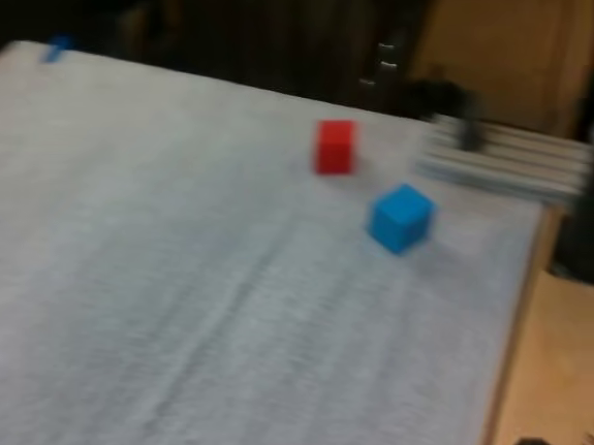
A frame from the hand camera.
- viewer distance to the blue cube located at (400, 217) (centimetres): 47.2
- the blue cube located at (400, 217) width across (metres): 0.049
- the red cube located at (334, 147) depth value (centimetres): 53.4
